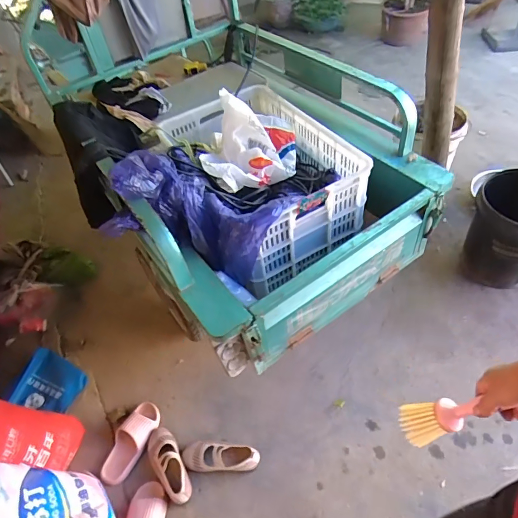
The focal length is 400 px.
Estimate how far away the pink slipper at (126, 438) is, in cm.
131.3
